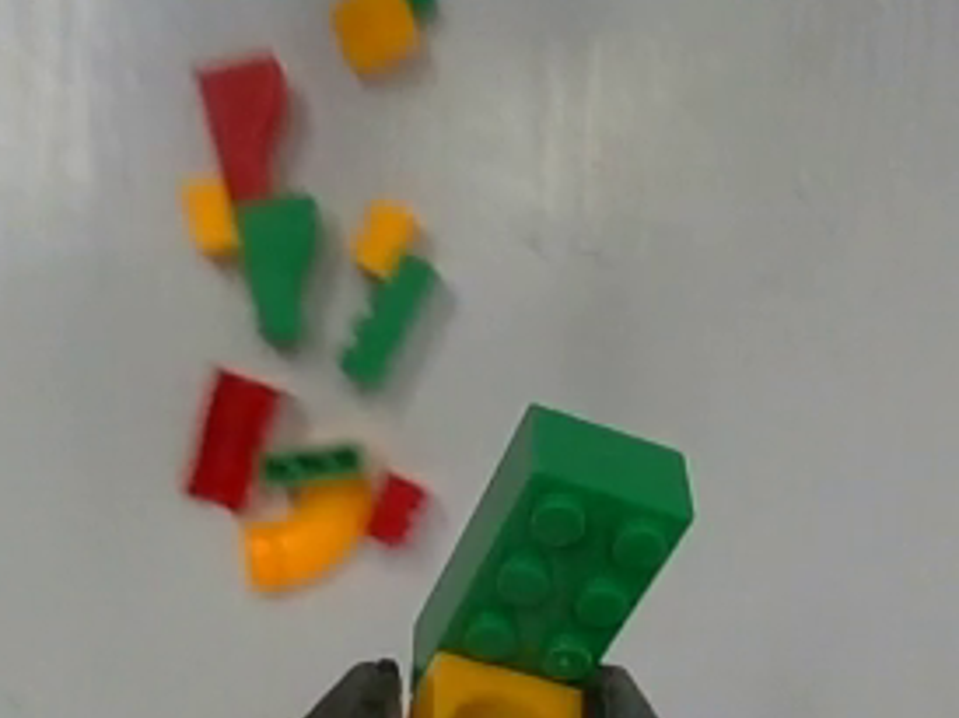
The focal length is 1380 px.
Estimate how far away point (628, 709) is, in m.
0.129
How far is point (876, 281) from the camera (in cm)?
34.1
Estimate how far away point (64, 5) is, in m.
0.329
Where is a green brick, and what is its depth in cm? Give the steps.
Position in the image: (575, 520)
Endpoints: (502, 665), (625, 437)
Size in the image = sqrt((625 - 502)**2 + (665 - 437)**2) = 259 px
Real size ~ 2.5 cm
Distance from the camera = focal length * real size / size in the image = 1380 * 2.5 / 259 = 13.3 cm
